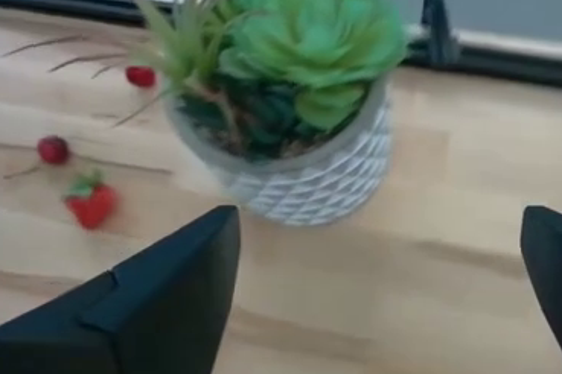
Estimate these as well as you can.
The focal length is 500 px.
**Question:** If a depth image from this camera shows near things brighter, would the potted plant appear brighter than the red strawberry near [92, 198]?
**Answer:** yes

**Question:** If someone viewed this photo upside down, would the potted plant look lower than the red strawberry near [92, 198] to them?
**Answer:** yes

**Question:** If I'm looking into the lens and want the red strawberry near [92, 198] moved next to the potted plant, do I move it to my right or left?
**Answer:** left

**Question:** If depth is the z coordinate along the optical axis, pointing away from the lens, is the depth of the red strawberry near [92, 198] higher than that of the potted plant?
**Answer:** yes

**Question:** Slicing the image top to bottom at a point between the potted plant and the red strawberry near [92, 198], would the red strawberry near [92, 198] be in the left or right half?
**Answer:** left

